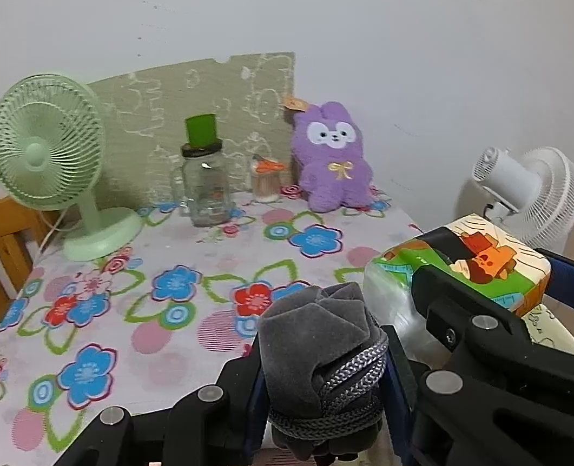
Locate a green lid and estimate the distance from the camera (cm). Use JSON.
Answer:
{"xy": [202, 130], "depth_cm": 50.3}

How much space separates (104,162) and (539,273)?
28.33 inches

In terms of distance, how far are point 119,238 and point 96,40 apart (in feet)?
1.274

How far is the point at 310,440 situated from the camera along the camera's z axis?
0.266ft

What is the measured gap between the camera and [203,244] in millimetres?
518

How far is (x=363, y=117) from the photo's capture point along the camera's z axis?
66.8cm

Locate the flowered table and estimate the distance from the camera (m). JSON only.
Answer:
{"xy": [115, 311], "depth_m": 0.393}

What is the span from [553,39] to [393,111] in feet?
1.962

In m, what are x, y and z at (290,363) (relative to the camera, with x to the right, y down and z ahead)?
(0.000, 0.033, 0.080)

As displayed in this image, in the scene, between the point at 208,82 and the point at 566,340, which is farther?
the point at 208,82

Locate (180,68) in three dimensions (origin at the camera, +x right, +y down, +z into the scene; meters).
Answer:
(-0.209, -0.311, 0.558)

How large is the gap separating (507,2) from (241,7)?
0.651 metres

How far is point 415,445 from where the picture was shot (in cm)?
5.3

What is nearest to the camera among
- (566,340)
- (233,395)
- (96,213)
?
(233,395)

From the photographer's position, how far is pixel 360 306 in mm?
91

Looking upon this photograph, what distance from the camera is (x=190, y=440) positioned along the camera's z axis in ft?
0.188

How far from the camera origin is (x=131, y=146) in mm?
610

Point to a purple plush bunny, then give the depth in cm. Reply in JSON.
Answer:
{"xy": [332, 154], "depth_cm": 57.1}

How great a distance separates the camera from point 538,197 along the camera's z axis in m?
0.589

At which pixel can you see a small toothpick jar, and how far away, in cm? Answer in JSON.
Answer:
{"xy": [266, 179], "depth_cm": 61.1}

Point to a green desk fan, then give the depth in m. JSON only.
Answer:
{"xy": [50, 150], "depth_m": 0.370}

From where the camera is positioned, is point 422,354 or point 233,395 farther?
point 422,354

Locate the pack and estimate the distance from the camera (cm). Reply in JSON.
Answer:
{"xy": [473, 262], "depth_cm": 12.2}
